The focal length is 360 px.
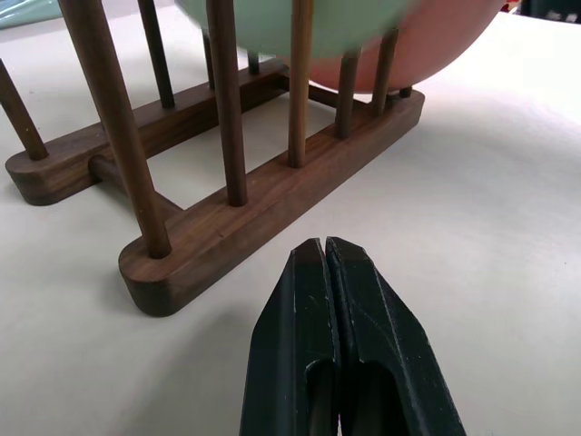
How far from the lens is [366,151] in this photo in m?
0.199

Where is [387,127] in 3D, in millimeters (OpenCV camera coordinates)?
(56, -53, 208)

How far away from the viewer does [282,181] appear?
0.523 ft

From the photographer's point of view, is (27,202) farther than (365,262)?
Yes

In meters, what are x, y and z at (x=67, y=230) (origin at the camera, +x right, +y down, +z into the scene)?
(-0.100, 0.005, 0.161)

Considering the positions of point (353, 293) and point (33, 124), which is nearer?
point (353, 293)

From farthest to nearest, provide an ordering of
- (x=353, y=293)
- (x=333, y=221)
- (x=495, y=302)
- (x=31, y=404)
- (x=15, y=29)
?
(x=15, y=29)
(x=333, y=221)
(x=495, y=302)
(x=31, y=404)
(x=353, y=293)

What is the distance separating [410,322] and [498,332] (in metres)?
0.081

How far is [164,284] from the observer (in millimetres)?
118

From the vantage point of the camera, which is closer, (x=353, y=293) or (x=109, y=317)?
(x=353, y=293)

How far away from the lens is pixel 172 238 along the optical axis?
0.429 feet

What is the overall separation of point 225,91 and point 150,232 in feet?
0.170

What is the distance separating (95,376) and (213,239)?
57mm

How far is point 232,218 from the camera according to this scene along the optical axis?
5.55 inches

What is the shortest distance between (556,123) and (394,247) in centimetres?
18.7

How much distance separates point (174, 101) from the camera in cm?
21.5

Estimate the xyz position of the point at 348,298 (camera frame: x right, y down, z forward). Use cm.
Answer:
(1.1, 1.5, 6.8)

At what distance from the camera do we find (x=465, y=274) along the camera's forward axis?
0.144 meters

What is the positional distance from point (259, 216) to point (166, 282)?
45mm

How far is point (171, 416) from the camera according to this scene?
0.102 m

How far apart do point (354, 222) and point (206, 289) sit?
0.074 metres

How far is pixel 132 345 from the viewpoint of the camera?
12.0 centimetres

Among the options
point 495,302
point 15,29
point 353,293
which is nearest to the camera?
point 353,293
